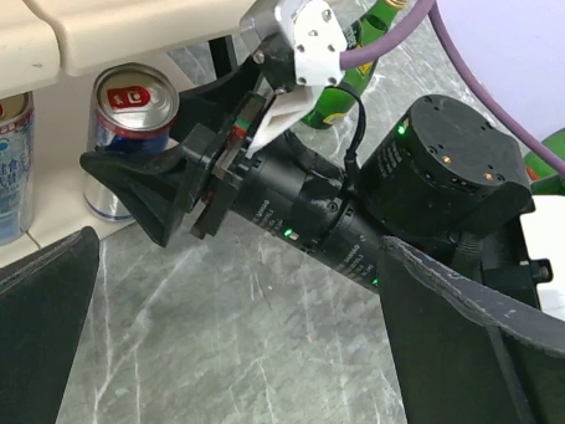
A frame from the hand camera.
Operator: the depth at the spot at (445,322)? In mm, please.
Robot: 100
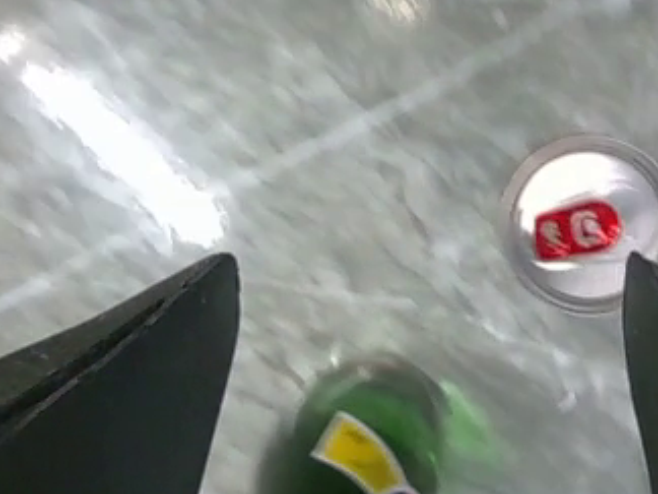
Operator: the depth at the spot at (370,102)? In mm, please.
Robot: 360
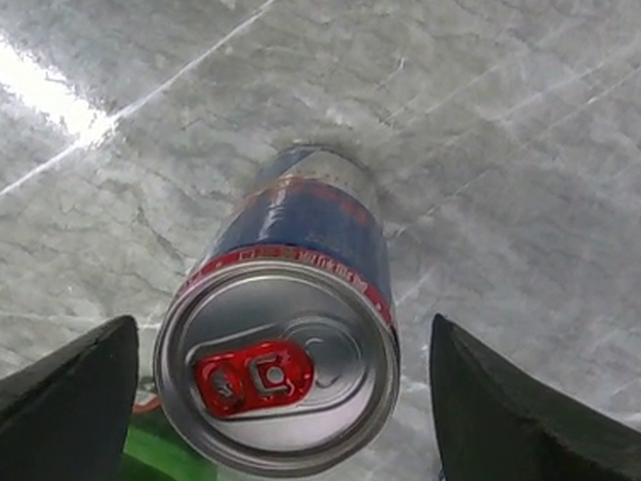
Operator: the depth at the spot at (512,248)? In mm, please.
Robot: 267
